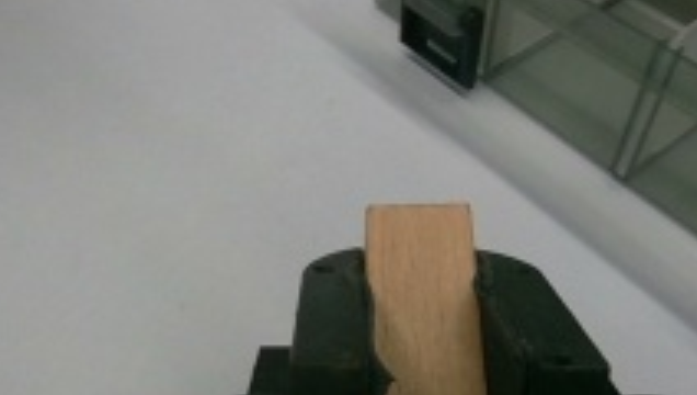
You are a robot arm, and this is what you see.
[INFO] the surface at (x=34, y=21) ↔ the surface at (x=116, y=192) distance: 8 centimeters.
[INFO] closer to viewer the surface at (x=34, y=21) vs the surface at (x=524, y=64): The surface at (x=524, y=64).
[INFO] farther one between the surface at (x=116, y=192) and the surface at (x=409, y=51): The surface at (x=409, y=51).
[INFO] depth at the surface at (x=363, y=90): 20 centimeters.
